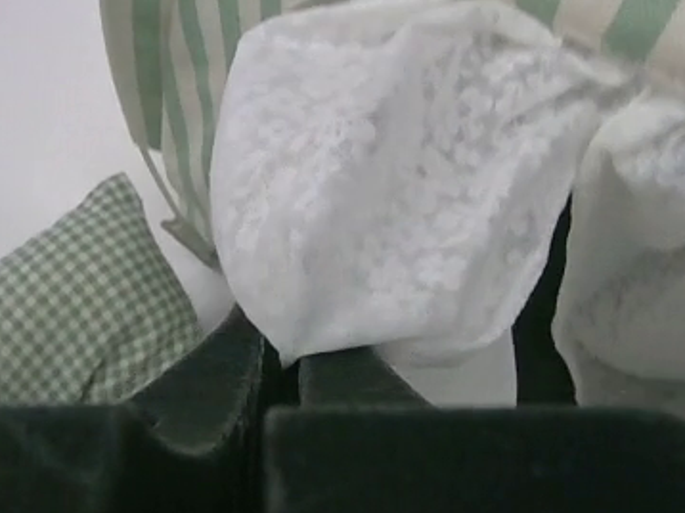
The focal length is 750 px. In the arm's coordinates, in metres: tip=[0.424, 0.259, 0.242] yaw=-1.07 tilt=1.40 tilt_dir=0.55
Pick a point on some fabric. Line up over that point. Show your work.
Fabric: at (410, 136)
Where the gripper would land: (294, 279)
Error right in the image ≈ 0.030 m
Error up in the image ≈ 0.005 m
Image right, in the arm's axes = (cos(yaw), sin(yaw)) = (cos(-1.07), sin(-1.07)) = (0.480, -0.877)
Image up, in the arm's axes = (-sin(yaw), cos(yaw)) = (0.877, 0.480)
Move = error right * image right + error up * image up = 0.030 * (0.480, -0.877) + 0.005 * (0.877, 0.480) = (0.019, -0.024) m
New position = tip + move = (0.424, 0.259) + (0.019, -0.024) = (0.443, 0.235) m
Distance to move = sqrt(0.019^2 + (-0.024)^2) = 0.031 m
Already lined up (within 0.02 m)? 0.031 >= 0.02, so no
